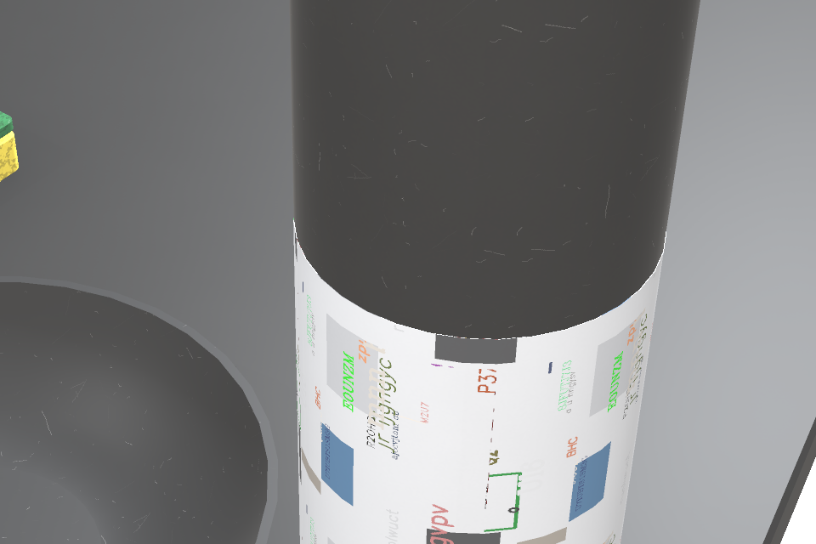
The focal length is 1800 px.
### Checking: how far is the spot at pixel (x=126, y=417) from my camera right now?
I'd say 57.1 cm.

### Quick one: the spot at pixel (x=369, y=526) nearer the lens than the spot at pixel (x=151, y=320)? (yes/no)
yes

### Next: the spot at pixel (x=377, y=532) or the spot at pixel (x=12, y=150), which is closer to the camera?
The closer one is the spot at pixel (x=377, y=532).

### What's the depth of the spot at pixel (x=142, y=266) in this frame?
Around 65.1 cm.

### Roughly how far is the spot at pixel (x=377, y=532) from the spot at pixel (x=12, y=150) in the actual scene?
About 30.2 cm, straight-line.

